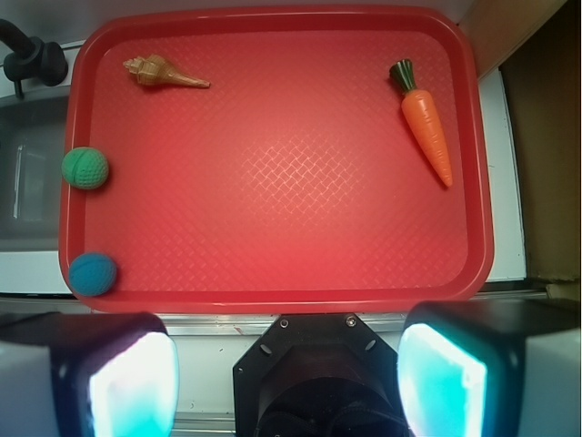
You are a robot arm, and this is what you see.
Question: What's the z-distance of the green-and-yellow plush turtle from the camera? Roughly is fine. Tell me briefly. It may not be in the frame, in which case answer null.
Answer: null

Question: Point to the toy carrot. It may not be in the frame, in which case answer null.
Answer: (426, 124)

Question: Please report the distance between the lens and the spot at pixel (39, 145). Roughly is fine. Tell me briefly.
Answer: 34 cm, roughly.

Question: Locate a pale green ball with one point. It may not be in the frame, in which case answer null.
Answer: (85, 168)

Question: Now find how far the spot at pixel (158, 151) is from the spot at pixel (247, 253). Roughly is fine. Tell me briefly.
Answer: Somewhere around 15 cm.

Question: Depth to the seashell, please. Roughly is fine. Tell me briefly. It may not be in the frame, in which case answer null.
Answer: I'd estimate 31 cm.

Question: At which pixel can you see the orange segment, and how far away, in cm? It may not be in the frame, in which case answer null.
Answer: null

